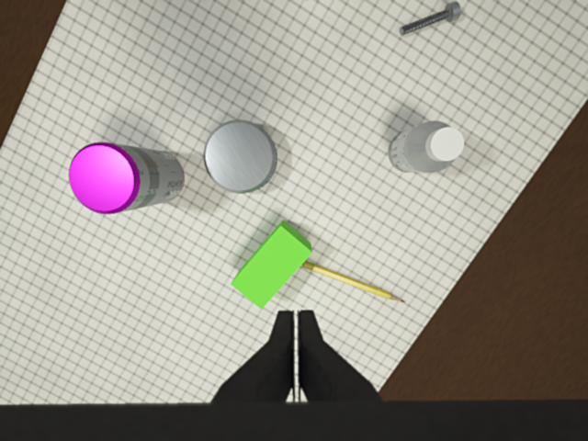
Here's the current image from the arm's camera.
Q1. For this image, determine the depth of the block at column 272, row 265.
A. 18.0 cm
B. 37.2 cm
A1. B

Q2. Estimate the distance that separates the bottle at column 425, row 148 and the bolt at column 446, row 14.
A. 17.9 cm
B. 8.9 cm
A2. A

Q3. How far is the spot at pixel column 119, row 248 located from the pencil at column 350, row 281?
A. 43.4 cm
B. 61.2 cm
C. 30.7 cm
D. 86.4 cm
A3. C

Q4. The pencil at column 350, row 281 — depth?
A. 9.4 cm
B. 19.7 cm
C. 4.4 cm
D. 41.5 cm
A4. D

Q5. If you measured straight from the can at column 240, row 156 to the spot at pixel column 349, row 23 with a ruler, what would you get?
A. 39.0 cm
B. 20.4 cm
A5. B

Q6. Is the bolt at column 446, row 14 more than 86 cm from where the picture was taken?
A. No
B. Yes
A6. A

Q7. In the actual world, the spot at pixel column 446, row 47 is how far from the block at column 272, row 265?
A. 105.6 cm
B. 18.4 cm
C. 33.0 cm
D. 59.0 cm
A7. C

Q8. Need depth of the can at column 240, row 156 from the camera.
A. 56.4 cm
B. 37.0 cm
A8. B

